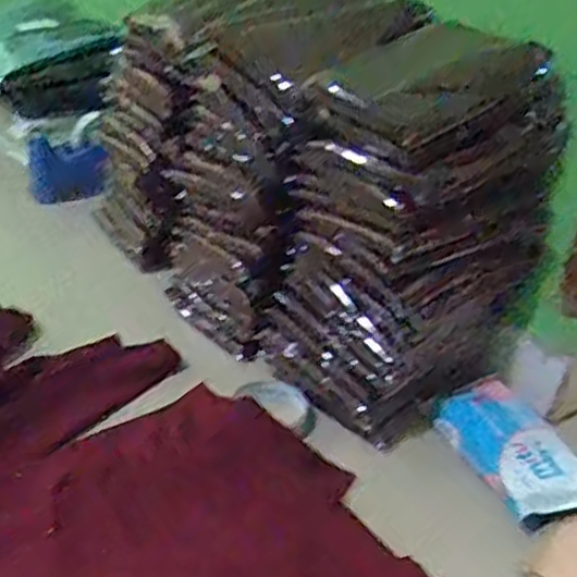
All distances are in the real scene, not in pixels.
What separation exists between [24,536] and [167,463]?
147mm

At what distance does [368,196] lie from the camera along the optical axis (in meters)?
0.754

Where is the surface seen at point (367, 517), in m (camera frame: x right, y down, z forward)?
(0.083, 0.239, 0.817)

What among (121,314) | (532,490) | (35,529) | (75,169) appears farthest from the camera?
(75,169)

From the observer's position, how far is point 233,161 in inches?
35.56

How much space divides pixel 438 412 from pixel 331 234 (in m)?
0.215

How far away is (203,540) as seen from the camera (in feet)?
2.205

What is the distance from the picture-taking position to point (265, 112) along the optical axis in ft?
2.753

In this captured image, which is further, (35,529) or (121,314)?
(121,314)

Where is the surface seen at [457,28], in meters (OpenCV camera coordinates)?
(0.173, -0.265, 0.859)

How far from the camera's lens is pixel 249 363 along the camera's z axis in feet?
2.960

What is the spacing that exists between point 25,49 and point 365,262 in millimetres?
875

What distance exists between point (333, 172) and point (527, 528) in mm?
385

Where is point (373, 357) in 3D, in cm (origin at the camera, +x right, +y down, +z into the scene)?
(8.4, 6.9, 79.2)

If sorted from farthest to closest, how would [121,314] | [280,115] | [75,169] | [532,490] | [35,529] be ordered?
1. [75,169]
2. [121,314]
3. [280,115]
4. [532,490]
5. [35,529]

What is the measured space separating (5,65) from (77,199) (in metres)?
0.309

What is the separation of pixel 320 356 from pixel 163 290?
0.253 metres

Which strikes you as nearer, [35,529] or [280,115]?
[35,529]

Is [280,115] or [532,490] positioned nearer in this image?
[532,490]

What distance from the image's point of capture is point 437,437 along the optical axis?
81.7 centimetres

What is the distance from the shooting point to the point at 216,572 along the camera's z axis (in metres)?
0.651

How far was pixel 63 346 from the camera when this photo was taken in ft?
3.125

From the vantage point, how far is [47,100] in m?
1.391
